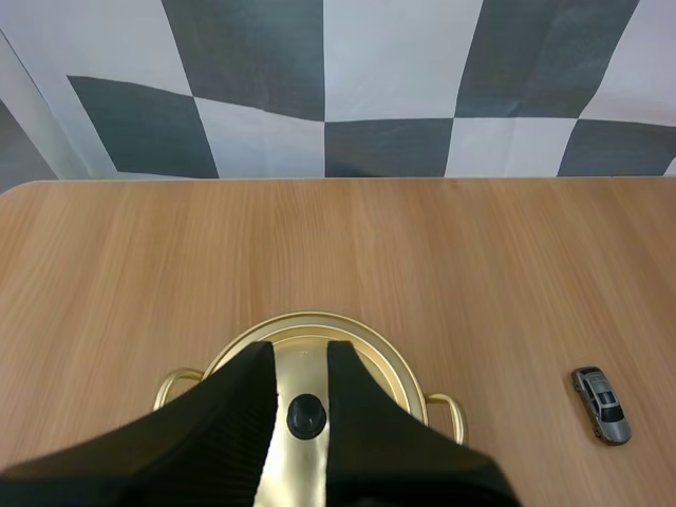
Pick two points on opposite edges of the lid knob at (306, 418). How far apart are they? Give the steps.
Real size: about 3.1 cm
Endpoints: (306, 394), (306, 439)
Size in the image = 439 - 394 = 45 px
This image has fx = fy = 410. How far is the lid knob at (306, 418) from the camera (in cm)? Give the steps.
Depth = focal length * real size / size in the image = 410 * 3.1 / 45 = 28.2 cm
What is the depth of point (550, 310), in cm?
43.6
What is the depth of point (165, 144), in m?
0.561
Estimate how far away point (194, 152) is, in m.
0.566
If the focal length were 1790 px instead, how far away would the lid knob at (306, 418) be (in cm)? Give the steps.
Depth = focal length * real size / size in the image = 1790 * 3.1 / 45 = 123.3 cm
